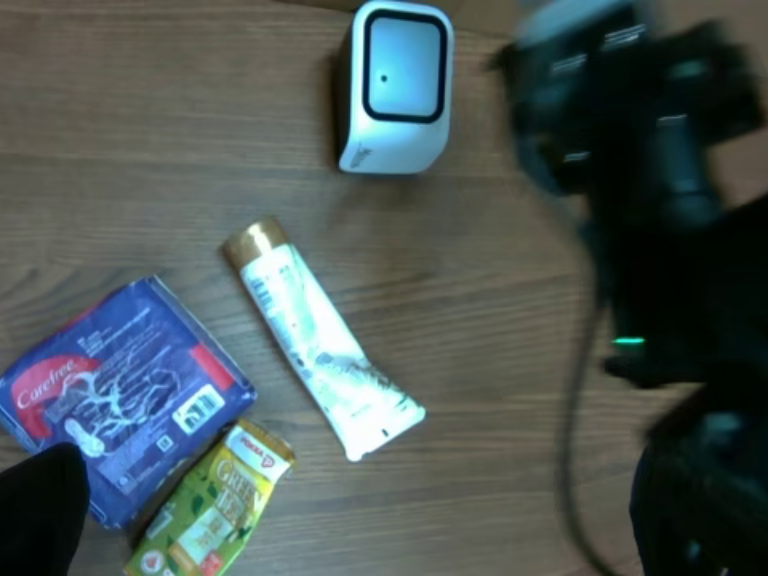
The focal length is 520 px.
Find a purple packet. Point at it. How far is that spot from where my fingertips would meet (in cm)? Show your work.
Where the fingertips would meet: at (346, 473), depth: about 9.5 cm
Purple packet: at (130, 389), depth: about 34.8 cm
Forward = object depth - fingertip depth = 34.8 - 9.5 = 25.3 cm
Right of the fingertips: about -14.8 cm
Down from the fingertips: about 3.3 cm
Distance = sqrt(forward^2 + right^2 + down^2) = sqrt(25.3^2 + (-14.8)^2 + 3.3^2) = 29.5 cm
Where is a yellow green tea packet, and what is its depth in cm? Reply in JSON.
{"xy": [200, 528], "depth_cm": 36.2}
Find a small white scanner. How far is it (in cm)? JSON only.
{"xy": [392, 74], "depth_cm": 42.1}
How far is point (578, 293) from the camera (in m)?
0.535
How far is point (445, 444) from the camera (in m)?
0.470
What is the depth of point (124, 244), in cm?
41.5
